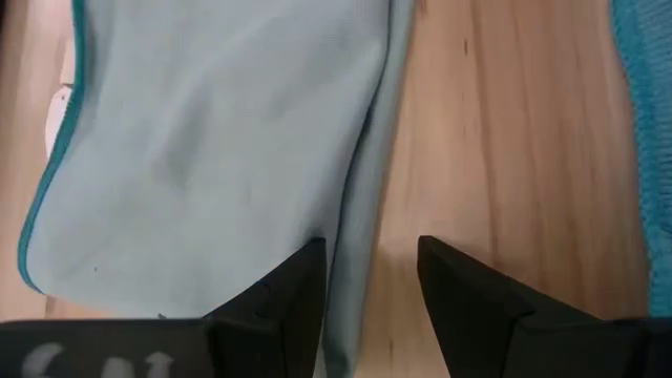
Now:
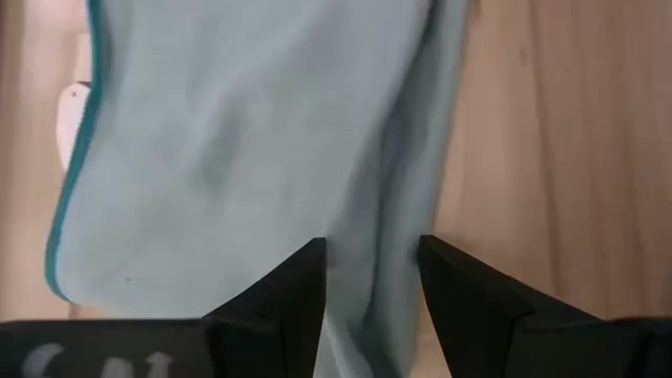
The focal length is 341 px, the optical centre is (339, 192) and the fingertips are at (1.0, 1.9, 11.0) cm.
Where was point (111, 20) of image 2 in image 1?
[95, 21]
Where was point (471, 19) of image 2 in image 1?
[417, 15]
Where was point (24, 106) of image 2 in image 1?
[20, 108]
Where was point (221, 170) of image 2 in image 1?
[185, 164]
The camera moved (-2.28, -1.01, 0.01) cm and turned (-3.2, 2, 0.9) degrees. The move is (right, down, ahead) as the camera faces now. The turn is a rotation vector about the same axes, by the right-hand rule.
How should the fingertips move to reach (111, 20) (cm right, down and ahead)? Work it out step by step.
Match in image 1: (95, 21)
Lens distortion: small
Corrected for the turn = (95, 21) rotated by (3.2, -2, -0.9) degrees = (66, -4)
Disparity in x = 66 - 111 = -45 px
Pixels from centre = 66 - 339 = -273 px
Depth = (focal length * move right - pixels from centre * move ahead) / disparity = (341 * (-2.28) - (-273) * 0.01) / (-45) = (-777.48 - (-2.73)) / (-45) = -774.75 / (-45) = 17.2 cm
Right of the camera ≈ -11.6 cm
Down from the camera ≈ -8.8 cm
From the fingertips = (right, down, depth) - fingertips = (-11.6, -8.8, 17.2) - (1.0, 1.9, 11.0) = (-12.6, -10.7, 6.2) cm
Between the fingers? no
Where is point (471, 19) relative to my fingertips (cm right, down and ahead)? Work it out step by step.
Match in image 1: (417, 15)
Lens distortion: small
Corrected for the turn = (417, 15) rotated by (3.2, -2, -0.9) degrees = (404, -10)
Disparity in x = 404 - 471 = -67 px
Pixels from centre = 404 - 339 = 65 px
Depth = (focal length * move right - pixels from centre * move ahead) / disparity = (341 * (-2.28) - 65 * 0.01) / (-67) = (-777.48 - 0.65) / (-67) = -778.13 / (-67) = 11.6 cm
Right of the camera ≈ 4.6 cm
Down from the camera ≈ -6.0 cm
From the fingertips = (right, down, depth) - fingertips = (4.6, -6.0, 11.6) - (1.0, 1.9, 11.0) = (3.6, -7.9, 0.6) cm
Between the fingers? no
